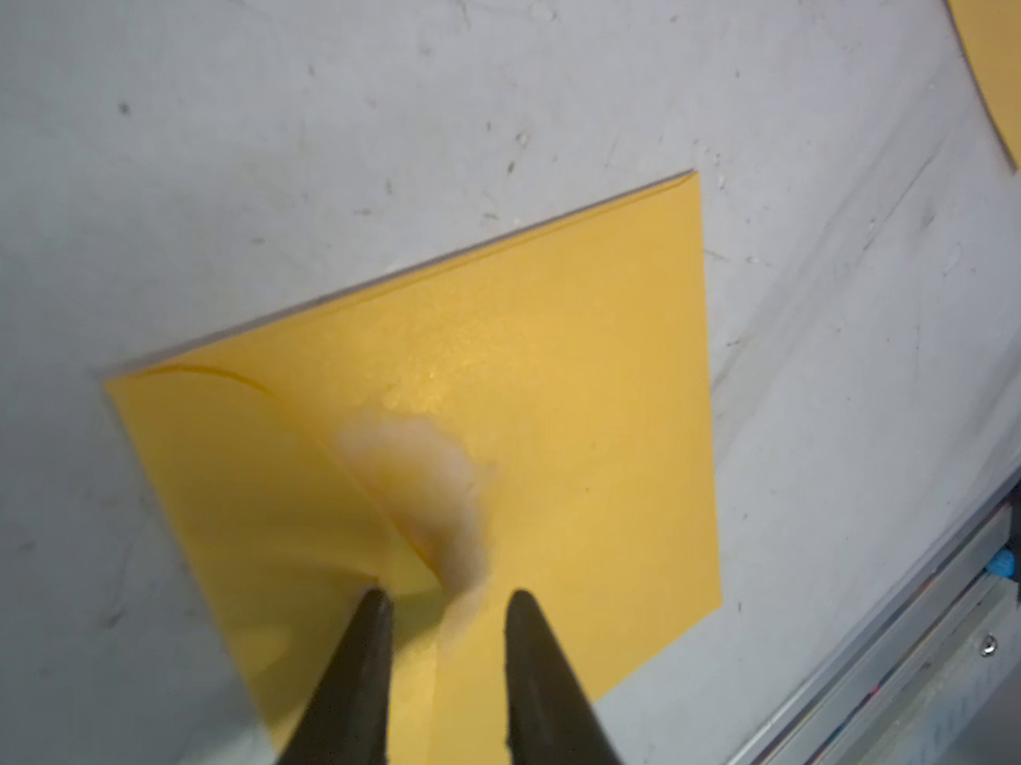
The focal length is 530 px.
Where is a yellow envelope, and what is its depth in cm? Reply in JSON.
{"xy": [447, 439], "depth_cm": 9.5}
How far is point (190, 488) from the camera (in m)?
0.078
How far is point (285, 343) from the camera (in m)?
0.079
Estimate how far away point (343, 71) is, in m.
0.075
